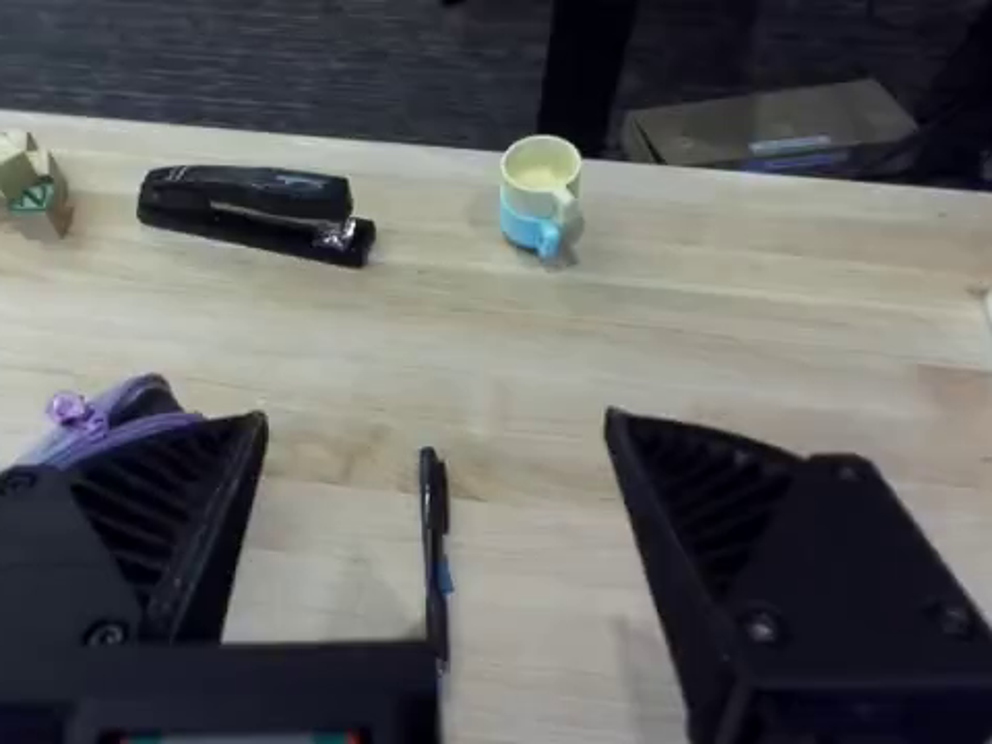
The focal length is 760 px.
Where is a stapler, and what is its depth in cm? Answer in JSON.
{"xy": [257, 213], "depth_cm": 55.8}
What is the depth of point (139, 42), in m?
2.193
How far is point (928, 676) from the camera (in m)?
0.099
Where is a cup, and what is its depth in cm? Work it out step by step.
Position in the image: (542, 195)
Edges: (537, 254), (542, 135)
Apparent span = sqrt((542 - 537)^2 + (254 - 135)^2) = 119 px
Actual span ≈ 8.5 cm
Distance = focal length * actual span / apparent span = 760 * 8.5 / 119 = 54.3 cm
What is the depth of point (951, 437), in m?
0.488
